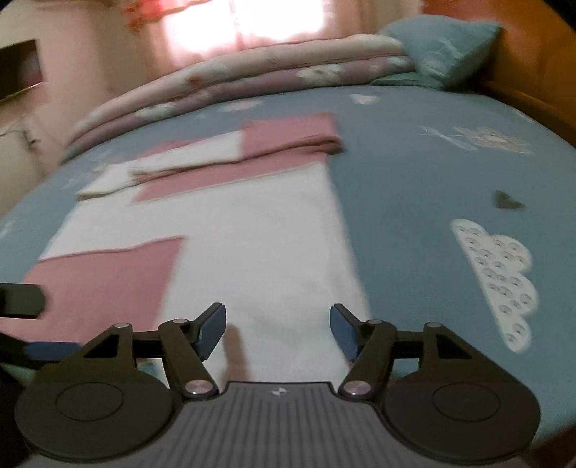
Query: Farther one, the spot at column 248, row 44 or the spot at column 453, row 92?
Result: the spot at column 248, row 44
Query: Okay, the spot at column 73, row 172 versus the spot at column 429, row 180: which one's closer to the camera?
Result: the spot at column 429, row 180
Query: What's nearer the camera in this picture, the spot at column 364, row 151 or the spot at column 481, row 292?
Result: the spot at column 481, row 292
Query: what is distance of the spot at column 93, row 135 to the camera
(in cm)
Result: roughly 103.1 cm
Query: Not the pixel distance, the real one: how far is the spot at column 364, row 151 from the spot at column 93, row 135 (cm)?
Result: roughly 133.5 cm
